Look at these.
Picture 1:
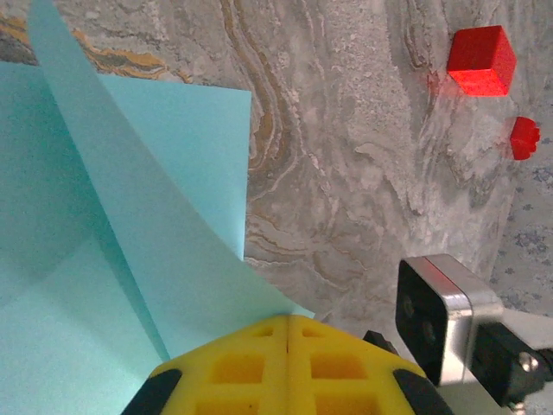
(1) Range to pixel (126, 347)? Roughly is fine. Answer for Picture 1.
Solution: roughly 11 centimeters
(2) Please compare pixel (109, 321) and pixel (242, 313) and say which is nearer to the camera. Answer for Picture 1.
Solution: pixel (242, 313)
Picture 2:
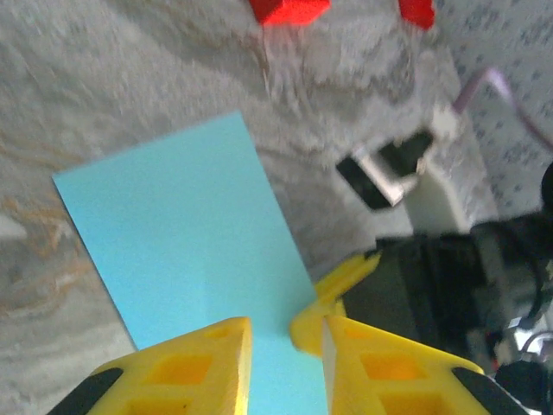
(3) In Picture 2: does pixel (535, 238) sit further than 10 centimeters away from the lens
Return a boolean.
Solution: true
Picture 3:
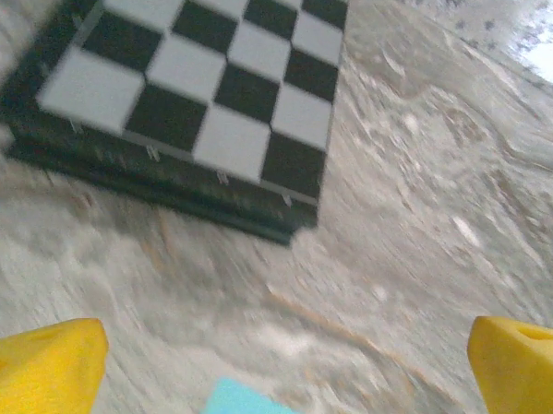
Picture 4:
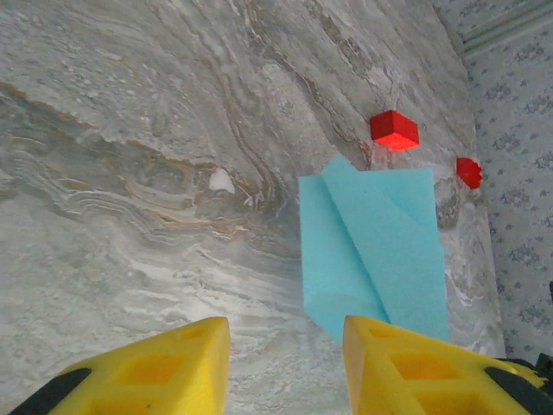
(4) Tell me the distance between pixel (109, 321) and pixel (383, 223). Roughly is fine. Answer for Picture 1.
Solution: roughly 18 centimeters
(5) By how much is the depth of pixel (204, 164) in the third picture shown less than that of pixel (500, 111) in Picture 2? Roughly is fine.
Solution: 34 centimeters
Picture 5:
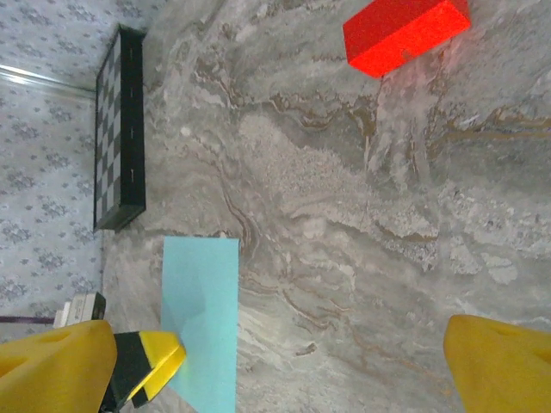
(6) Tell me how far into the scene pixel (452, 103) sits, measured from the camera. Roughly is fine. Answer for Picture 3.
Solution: roughly 38 centimeters
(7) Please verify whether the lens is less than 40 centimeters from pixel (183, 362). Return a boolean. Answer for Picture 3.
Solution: true
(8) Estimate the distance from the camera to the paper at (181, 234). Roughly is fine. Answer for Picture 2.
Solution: roughly 19 centimeters
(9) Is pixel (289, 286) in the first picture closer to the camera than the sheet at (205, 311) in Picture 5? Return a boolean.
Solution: true
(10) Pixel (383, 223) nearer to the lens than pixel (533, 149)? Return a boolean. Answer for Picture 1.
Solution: true
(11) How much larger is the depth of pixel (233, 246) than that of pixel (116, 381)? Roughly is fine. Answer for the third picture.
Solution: roughly 5 centimeters
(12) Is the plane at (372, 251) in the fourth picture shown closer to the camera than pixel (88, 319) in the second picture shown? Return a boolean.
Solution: false
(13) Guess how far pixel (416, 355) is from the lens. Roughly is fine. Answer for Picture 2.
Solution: roughly 7 centimeters
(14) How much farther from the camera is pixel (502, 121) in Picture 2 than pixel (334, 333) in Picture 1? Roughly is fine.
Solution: 47 centimeters
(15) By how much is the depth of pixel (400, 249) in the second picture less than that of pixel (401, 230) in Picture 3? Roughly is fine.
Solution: 12 centimeters
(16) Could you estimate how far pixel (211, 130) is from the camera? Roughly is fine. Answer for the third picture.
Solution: roughly 22 centimeters
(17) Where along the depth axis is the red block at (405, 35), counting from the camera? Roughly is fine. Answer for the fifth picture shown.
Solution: roughly 18 centimeters
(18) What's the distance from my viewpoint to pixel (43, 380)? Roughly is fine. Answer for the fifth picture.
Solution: roughly 7 centimeters
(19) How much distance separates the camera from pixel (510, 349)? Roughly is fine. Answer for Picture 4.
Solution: roughly 62 centimeters
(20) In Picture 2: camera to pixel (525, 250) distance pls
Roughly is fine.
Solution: roughly 18 centimeters
